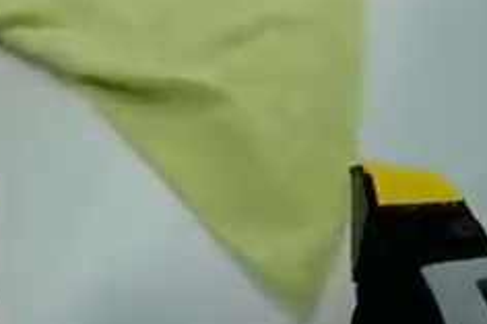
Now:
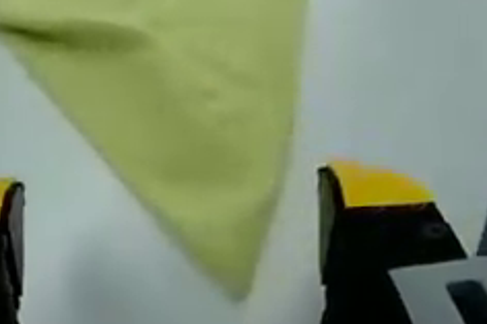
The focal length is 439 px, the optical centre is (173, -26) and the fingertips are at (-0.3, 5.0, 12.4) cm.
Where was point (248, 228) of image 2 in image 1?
[315, 264]
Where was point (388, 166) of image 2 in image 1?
[422, 168]
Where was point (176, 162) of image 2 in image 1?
[250, 206]
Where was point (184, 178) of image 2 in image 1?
[256, 220]
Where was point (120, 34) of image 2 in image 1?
[196, 89]
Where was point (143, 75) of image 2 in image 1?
[221, 129]
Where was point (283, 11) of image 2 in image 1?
[339, 61]
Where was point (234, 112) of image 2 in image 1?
[301, 159]
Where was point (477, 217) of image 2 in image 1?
out of view
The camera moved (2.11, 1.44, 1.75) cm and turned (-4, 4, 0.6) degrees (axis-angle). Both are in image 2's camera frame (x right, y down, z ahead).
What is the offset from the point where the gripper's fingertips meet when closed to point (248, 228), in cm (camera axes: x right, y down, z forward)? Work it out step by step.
Same point in image 1: (315, 264)
Lens distortion: too large to triangulate
Estimated depth ≈ 14.3 cm
Right of the camera ≈ 2.8 cm
Down from the camera ≈ 9.5 cm
From the fingertips = (right, down, depth) - fingertips = (2.8, 9.5, 14.3) - (-0.3, 5.0, 12.4) = (3.1, 4.5, 1.9) cm
Would the fingertips close on that exact spot? no
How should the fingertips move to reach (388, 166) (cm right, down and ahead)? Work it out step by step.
Same point in image 1: (422, 168)
Lens distortion: too large to triangulate
Estimated depth ≈ 15.9 cm
Right of the camera ≈ 9.2 cm
Down from the camera ≈ 8.2 cm
From the fingertips = (right, down, depth) - fingertips = (9.2, 8.2, 15.9) - (-0.3, 5.0, 12.4) = (9.5, 3.2, 3.5) cm
Would the fingertips close on that exact spot? no
